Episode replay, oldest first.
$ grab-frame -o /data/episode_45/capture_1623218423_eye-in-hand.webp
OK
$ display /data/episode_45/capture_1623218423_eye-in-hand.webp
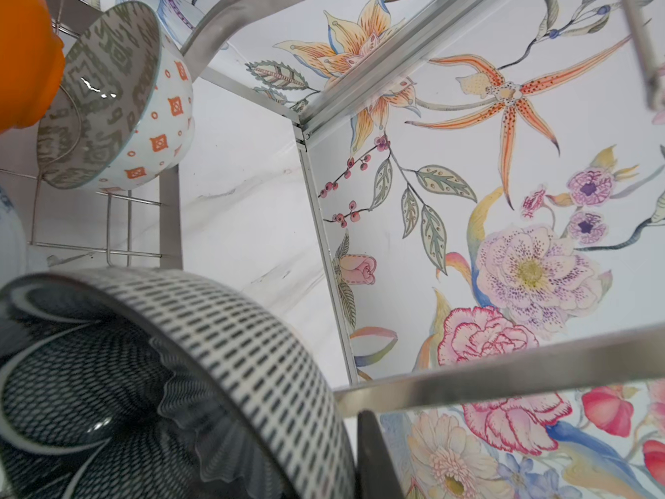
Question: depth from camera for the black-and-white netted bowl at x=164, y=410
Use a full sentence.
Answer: The image puts the black-and-white netted bowl at x=164, y=410 at a depth of 4.9 in.

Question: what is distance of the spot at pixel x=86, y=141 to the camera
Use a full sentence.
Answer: The z-distance from the camera to the spot at pixel x=86, y=141 is 9.5 in.

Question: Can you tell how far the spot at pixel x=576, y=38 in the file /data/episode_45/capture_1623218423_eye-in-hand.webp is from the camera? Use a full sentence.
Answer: The range from the camera to the spot at pixel x=576, y=38 in the file /data/episode_45/capture_1623218423_eye-in-hand.webp is 13.8 in.

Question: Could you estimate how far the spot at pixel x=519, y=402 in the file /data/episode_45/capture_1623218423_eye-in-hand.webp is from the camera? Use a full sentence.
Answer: The camera depth at the spot at pixel x=519, y=402 in the file /data/episode_45/capture_1623218423_eye-in-hand.webp is 14.6 in.

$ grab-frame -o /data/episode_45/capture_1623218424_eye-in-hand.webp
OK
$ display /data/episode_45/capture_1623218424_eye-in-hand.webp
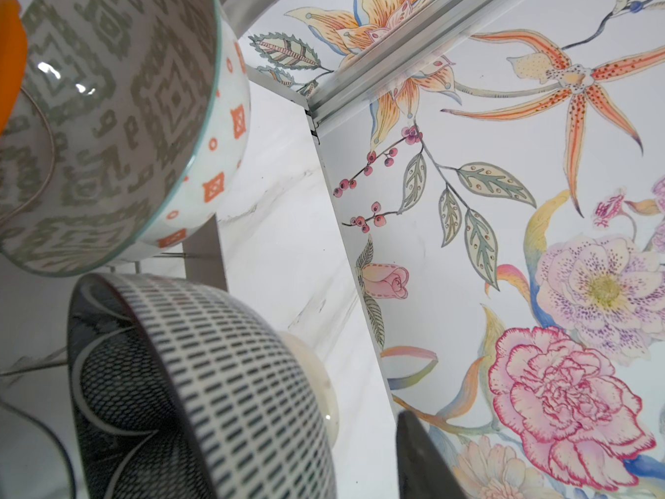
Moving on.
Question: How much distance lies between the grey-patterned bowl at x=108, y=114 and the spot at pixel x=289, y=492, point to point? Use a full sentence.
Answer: The vector from the grey-patterned bowl at x=108, y=114 to the spot at pixel x=289, y=492 has a length of 6.9 in.

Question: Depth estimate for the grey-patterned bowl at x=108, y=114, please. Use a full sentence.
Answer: From the lens, the grey-patterned bowl at x=108, y=114 is about 6.4 in away.

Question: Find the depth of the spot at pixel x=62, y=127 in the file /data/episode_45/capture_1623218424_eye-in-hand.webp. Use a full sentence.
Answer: Measured from the camera, the spot at pixel x=62, y=127 in the file /data/episode_45/capture_1623218424_eye-in-hand.webp is 6.0 in away.

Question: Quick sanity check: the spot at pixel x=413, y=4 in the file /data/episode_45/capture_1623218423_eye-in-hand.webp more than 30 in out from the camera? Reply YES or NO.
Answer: NO

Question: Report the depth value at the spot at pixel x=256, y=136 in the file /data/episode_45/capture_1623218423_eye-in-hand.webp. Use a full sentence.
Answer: The spot at pixel x=256, y=136 in the file /data/episode_45/capture_1623218423_eye-in-hand.webp has a depth from the camera of 17.1 in.

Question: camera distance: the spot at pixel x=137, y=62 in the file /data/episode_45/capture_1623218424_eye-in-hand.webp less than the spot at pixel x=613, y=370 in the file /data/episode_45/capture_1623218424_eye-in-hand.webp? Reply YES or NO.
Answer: YES

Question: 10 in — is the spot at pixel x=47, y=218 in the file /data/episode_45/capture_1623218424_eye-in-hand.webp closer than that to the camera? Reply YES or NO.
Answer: YES

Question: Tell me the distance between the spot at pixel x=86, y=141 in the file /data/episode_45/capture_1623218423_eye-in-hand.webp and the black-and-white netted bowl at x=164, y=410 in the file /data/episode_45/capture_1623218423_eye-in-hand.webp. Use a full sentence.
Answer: As the crow flies, the spot at pixel x=86, y=141 in the file /data/episode_45/capture_1623218423_eye-in-hand.webp to the black-and-white netted bowl at x=164, y=410 in the file /data/episode_45/capture_1623218423_eye-in-hand.webp is 8.2 in.

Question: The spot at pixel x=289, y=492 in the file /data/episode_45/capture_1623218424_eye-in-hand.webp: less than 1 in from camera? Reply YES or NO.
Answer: NO

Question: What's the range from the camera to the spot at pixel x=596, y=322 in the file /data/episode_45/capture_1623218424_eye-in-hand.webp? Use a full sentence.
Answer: Relative to the camera, the spot at pixel x=596, y=322 in the file /data/episode_45/capture_1623218424_eye-in-hand.webp sits at a depth of 12.9 in.

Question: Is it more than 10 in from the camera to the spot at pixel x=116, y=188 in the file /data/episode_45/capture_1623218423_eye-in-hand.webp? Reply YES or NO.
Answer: NO

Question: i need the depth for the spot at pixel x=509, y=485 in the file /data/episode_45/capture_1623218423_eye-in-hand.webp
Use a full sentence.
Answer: The distance from the camera to the spot at pixel x=509, y=485 in the file /data/episode_45/capture_1623218423_eye-in-hand.webp is 14.7 in.

